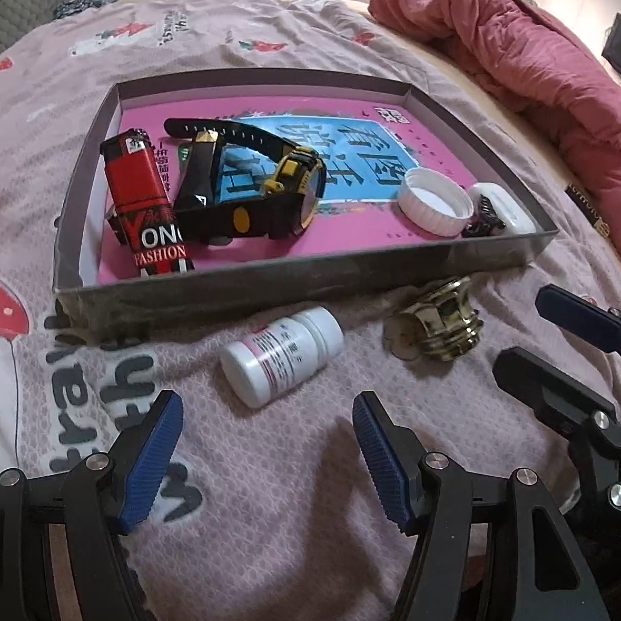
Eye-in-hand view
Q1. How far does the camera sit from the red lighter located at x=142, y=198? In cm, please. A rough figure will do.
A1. 12 centimeters

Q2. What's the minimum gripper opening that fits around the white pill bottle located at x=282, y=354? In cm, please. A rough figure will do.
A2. 3 centimeters

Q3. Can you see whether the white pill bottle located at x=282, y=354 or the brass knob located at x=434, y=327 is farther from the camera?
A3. the brass knob

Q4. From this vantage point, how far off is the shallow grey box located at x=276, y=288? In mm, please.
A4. 131 millimeters

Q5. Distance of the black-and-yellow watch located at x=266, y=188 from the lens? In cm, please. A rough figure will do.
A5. 13 centimeters

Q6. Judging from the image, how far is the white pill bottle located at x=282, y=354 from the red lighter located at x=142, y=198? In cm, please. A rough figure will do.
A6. 8 centimeters

